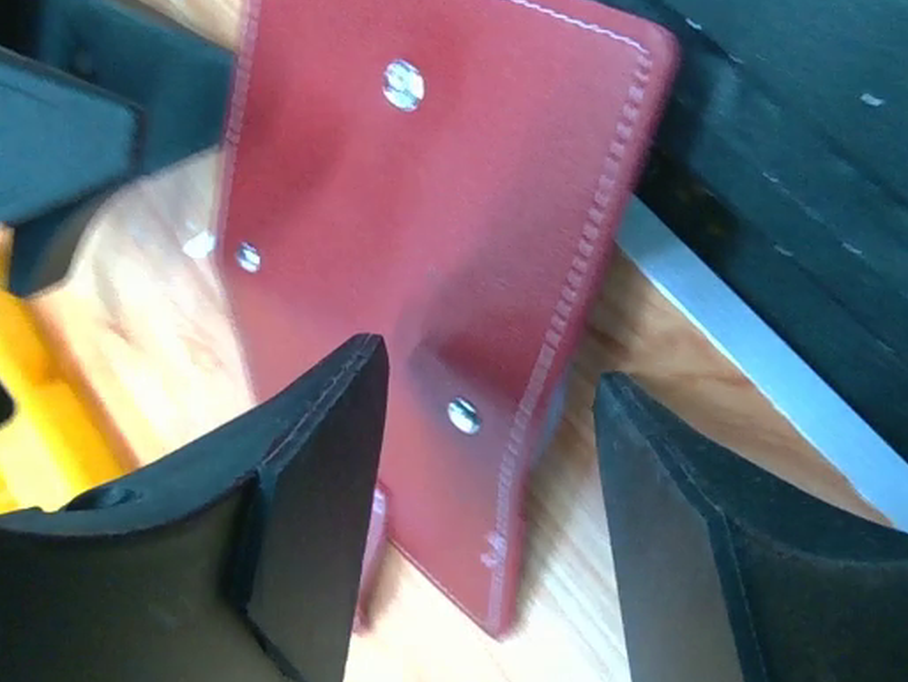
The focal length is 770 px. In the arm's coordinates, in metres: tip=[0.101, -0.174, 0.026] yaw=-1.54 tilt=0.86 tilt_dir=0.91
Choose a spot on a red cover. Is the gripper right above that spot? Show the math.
Red cover: at (449, 90)
Where the gripper would land: (491, 376)
Gap right in the image ≈ -0.010 m
Gap up in the image ≈ 0.054 m
Image right, in the arm's axes = (cos(yaw), sin(yaw)) = (cos(-1.54), sin(-1.54)) = (0.031, -1.000)
Image up, in the arm's axes = (-sin(yaw), cos(yaw)) = (1.000, 0.031)
Move = gap right · image right + gap up · image up = -0.010 · (0.031, -1.000) + 0.054 · (1.000, 0.031) = (0.054, 0.012) m
Target = tip + move = (0.101, -0.174) + (0.054, 0.012) = (0.155, -0.162) m
Distance to move = √(0.054² + 0.012²) = 0.055 m
Lined up (within 0.02 m)? 0.055 ≥ 0.02, so no
